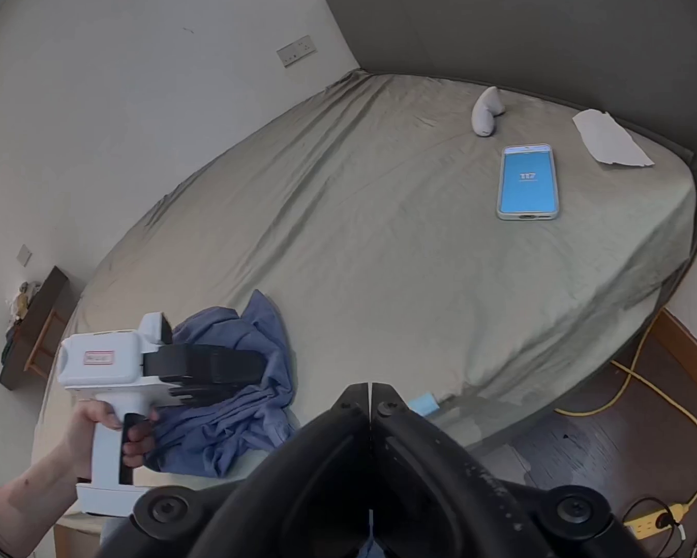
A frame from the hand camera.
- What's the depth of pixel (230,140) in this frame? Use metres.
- Approx. 1.319 m.
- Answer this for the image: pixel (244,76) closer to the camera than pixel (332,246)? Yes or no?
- No.
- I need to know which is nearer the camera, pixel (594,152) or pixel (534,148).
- Pixel (594,152).
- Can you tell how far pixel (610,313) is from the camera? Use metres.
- Approx. 0.194 m.
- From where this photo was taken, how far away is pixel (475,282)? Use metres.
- Approx. 0.268 m.
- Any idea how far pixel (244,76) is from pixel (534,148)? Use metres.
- Approx. 1.363 m.
